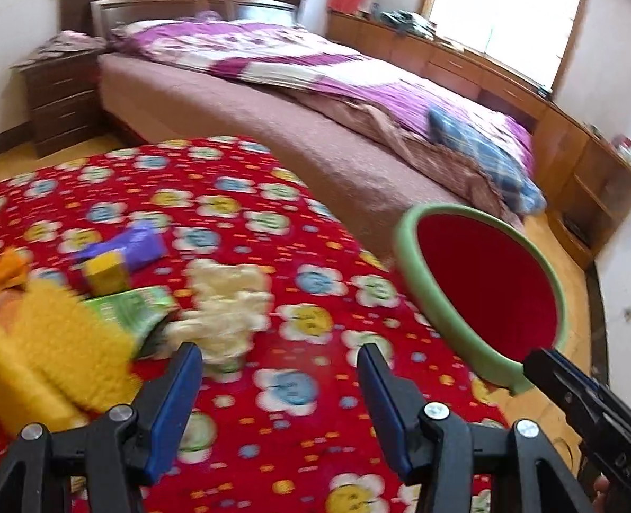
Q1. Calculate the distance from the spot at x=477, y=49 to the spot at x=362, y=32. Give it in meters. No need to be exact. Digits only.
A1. 1.19

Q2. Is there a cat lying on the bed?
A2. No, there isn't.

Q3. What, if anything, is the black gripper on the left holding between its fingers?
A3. It isn't holding anything between its fingers.

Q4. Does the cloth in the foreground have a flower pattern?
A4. Yes, the cloth is printed with flowers.

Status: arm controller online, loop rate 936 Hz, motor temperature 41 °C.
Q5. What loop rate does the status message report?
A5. 936 Hz

